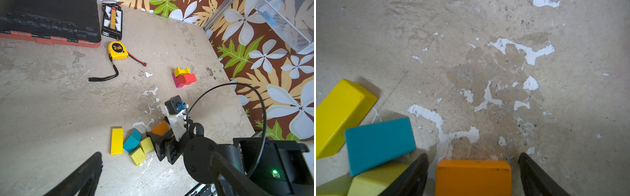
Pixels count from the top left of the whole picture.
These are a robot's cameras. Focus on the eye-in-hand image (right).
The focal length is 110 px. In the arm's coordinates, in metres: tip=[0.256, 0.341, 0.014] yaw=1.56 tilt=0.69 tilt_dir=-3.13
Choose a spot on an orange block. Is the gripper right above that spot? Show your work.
Orange block: at (473, 178)
Where the gripper would land: (471, 160)
Offset right in the image ≈ 0.002 m
Offset up in the image ≈ -0.008 m
Image right, in the arm's axes = (cos(yaw), sin(yaw)) = (cos(1.56), sin(1.56)) = (0.011, 1.000)
Image up, in the arm's axes = (-sin(yaw), cos(yaw)) = (-1.000, 0.011)
Move = offset right × image right + offset up × image up = 0.002 × (0.011, 1.000) + (-0.008) × (-1.000, 0.011) = (0.008, 0.002) m
New position = tip + move = (0.256, 0.341) + (0.008, 0.002) = (0.264, 0.343) m
Distance to move = √(0.008² + 0.002²) = 0.008 m
Lined up (within 0.02 m)? 0.008 < 0.02, so yes
